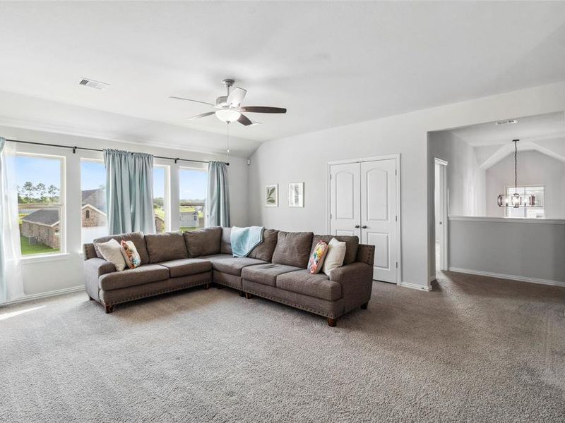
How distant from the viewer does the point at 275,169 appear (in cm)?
693

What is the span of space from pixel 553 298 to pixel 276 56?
188 inches

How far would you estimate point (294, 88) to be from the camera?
3.87 metres

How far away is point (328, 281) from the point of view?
3.51m

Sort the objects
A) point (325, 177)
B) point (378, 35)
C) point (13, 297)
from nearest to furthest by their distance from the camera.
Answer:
point (378, 35) < point (13, 297) < point (325, 177)

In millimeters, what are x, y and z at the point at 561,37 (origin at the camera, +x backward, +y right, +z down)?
(-2764, 2345, -1474)

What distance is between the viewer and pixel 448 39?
108 inches

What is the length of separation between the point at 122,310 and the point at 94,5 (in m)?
3.27

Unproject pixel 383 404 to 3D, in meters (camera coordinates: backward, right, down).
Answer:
(-2.13, 0.67, 1.28)

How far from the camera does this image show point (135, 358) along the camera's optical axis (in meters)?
2.72

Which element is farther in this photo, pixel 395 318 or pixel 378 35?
pixel 395 318

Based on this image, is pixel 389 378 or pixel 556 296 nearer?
pixel 389 378

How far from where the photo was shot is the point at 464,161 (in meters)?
7.08

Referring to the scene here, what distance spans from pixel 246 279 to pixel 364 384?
233cm

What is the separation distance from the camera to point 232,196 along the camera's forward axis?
719 cm

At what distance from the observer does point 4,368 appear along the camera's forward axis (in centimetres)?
255

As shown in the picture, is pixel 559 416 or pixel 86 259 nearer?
pixel 559 416

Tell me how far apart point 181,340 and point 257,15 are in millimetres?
2921

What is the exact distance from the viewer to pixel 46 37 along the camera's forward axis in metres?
2.58

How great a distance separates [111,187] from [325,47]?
4021 millimetres

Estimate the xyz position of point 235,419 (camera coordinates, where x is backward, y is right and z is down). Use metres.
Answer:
(-1.96, -0.29, 1.29)

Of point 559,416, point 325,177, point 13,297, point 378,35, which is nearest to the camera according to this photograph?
point 559,416

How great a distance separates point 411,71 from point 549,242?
3.99 meters
